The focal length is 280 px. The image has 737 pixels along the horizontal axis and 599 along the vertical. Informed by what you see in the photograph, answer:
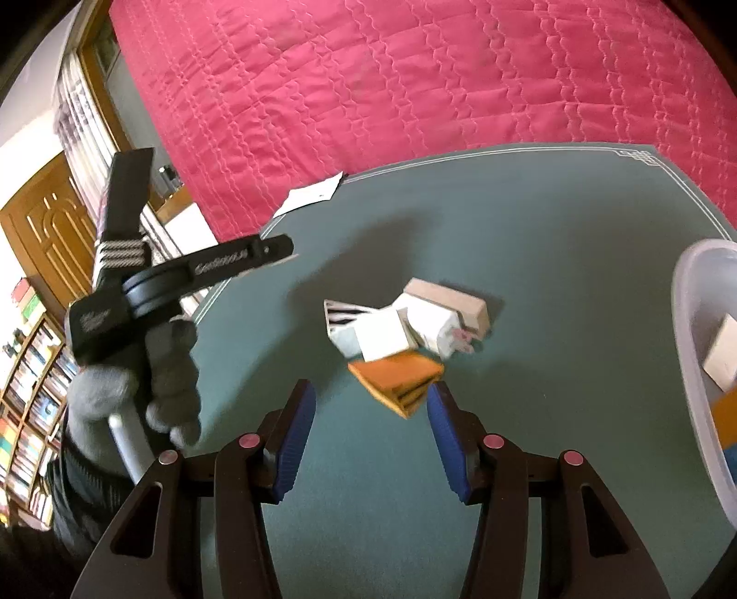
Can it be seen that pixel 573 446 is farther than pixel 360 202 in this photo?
No

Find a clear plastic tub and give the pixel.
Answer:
[691, 323]

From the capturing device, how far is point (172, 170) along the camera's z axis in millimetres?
1195

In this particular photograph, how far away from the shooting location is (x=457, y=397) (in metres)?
0.16

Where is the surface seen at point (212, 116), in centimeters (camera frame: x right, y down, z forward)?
(-40.9, -50.5, 52.2)

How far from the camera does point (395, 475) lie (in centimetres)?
13.8

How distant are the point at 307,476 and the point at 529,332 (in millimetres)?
170

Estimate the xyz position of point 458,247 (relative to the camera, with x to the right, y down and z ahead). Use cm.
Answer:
(8.4, -6.0, 25.3)

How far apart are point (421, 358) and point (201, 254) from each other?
14.2 centimetres

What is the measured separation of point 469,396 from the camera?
0.505 ft

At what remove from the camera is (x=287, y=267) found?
362 mm

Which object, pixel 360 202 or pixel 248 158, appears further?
pixel 248 158

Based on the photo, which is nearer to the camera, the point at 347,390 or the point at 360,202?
the point at 347,390

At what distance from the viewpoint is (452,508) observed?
113 millimetres

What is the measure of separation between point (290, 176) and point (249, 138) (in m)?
0.15

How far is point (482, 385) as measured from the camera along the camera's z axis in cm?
15.5

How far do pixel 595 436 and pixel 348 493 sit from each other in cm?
14.2

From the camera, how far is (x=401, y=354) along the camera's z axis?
0.17 meters
